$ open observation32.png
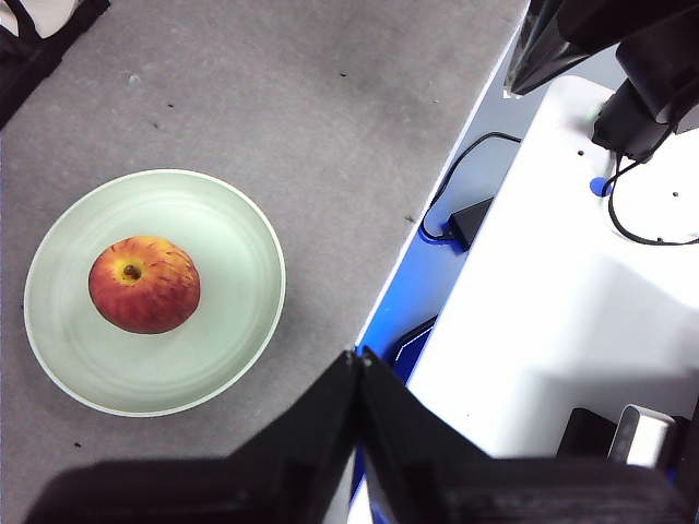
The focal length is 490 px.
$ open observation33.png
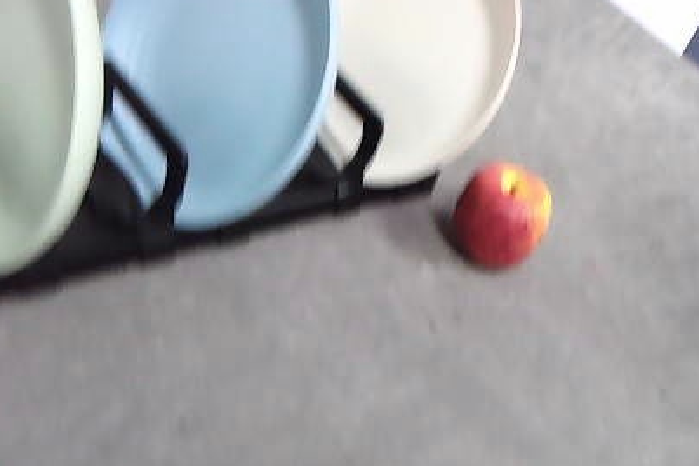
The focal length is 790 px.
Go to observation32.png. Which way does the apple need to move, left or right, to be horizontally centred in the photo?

right

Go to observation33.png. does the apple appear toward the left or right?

right

